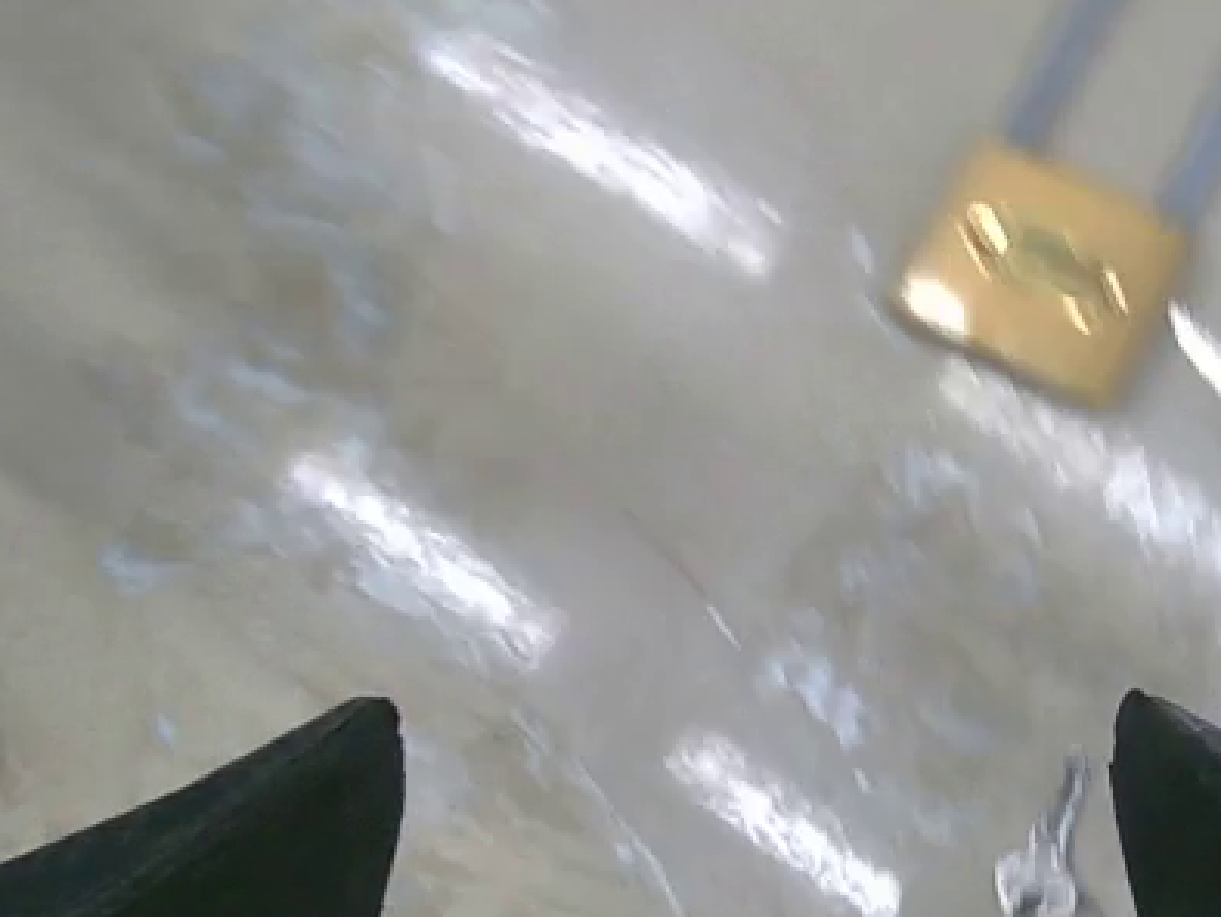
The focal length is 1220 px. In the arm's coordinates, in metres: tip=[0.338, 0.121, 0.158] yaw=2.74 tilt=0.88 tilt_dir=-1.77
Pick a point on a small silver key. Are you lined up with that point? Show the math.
Small silver key: pixel (1052, 884)
Where the gripper would land, going straight down: (905, 634)
Offset right in the image ≈ 0.036 m
Offset up in the image ≈ -0.061 m
Image right, in the arm's axes = (cos(yaw), sin(yaw)) = (cos(2.74), sin(2.74)) = (-0.920, 0.391)
Image up, in the arm's axes = (-sin(yaw), cos(yaw)) = (-0.391, -0.920)
Move = offset right × image right + offset up × image up = 0.036 × (-0.920, 0.391) + (-0.061) × (-0.391, -0.920) = (-0.009, 0.070) m
Target = tip + move = (0.338, 0.121) + (-0.009, 0.070) = (0.329, 0.191) m
Distance to move = √((-0.009)² + 0.070²) = 0.071 m
Lined up (within 0.02 m)? 0.071 ≥ 0.02, so no
